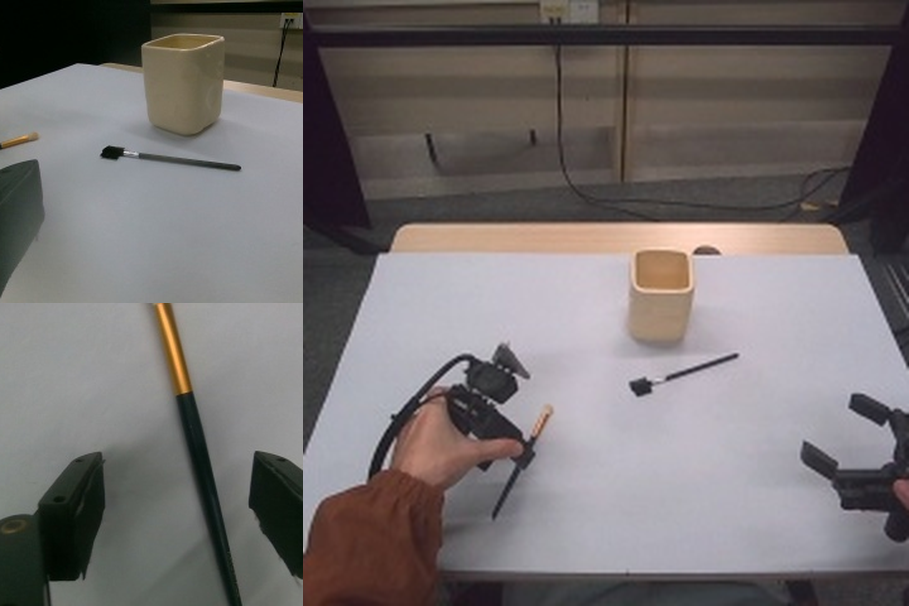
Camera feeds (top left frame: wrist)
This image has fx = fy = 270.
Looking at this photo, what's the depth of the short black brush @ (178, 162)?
It's roughly 12.1 inches from the lens.
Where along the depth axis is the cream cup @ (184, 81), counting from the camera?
Depth: 12.2 inches.
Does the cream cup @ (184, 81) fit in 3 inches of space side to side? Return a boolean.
false
